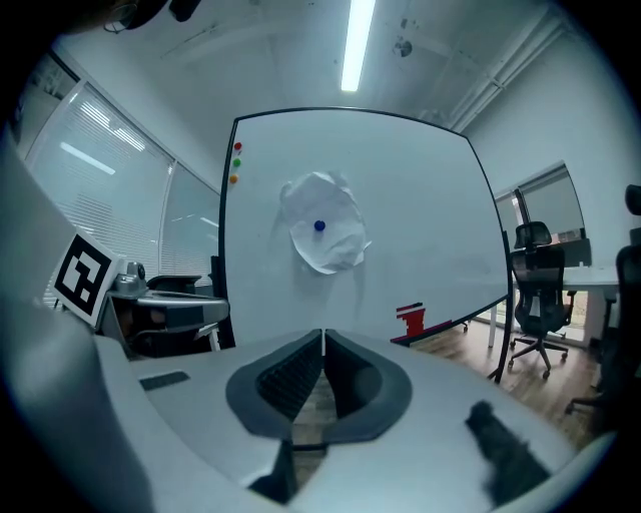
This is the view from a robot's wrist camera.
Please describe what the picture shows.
A wide-angle view past a gripper shows a whiteboard with a crumpled white sheet held by a blue magnet, with office chairs and a desk to the right.
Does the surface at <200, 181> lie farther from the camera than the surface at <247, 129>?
yes
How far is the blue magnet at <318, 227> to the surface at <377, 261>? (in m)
0.19 m
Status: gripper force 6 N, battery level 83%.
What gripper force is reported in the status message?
6 N
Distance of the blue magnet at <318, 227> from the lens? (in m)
0.41 m
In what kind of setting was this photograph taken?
It was taken in an office-like room with a wooden-looking floor.
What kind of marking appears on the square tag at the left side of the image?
A black-and-white fiducial marker pattern
